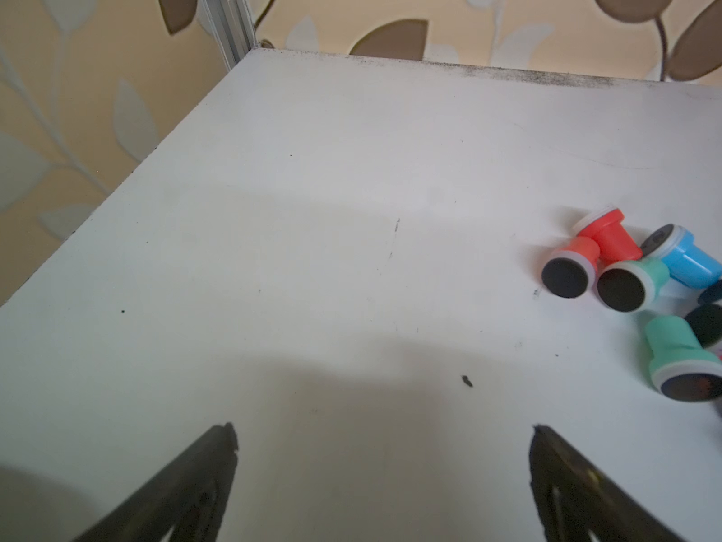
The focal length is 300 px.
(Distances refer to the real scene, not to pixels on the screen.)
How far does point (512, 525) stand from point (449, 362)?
6.7cm

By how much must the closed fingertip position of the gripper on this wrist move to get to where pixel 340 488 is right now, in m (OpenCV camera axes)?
(-0.015, 0.039, 0.039)

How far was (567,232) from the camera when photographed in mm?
199

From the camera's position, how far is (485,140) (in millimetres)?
261

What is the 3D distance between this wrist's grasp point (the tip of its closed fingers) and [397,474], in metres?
0.053

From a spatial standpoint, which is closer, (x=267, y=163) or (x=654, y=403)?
(x=654, y=403)

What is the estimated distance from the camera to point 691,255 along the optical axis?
0.521 ft

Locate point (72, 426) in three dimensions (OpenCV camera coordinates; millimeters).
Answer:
(-140, 71, 157)

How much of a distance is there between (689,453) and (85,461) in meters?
0.277

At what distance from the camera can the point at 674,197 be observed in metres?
0.209

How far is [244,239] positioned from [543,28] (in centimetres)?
36.4

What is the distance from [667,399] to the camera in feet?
0.459

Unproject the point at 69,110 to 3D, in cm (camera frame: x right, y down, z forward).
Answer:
(-23.2, -12.0, 25.8)

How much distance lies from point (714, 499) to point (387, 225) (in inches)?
7.97

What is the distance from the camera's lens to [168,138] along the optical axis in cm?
28.8

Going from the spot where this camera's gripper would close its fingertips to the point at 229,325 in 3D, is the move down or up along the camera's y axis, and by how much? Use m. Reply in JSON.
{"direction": "up", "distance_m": 0.021}

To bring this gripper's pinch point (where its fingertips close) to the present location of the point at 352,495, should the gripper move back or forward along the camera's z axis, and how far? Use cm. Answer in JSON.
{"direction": "forward", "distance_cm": 3.7}

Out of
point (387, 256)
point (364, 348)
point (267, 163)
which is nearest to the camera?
point (364, 348)

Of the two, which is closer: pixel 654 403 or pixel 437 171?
pixel 654 403

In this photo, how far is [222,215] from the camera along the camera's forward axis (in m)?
0.232

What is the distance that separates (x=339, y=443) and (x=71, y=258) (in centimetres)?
21.8

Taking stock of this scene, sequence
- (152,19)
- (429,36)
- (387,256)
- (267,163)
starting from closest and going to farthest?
(387,256) < (267,163) < (152,19) < (429,36)

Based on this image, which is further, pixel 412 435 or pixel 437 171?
pixel 437 171

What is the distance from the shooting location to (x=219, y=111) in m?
0.312

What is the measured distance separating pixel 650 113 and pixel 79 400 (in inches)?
18.80

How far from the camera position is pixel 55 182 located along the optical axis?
25.6 centimetres

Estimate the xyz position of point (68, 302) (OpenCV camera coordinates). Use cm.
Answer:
(-17.9, 1.8, 19.9)
